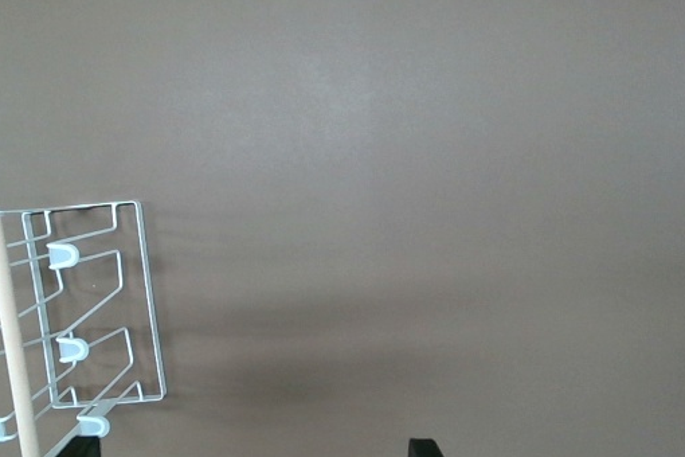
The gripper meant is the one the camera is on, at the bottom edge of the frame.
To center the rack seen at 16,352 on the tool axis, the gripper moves 212 mm left and 43 mm down.
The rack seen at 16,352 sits 333 mm from the gripper's fingertips.
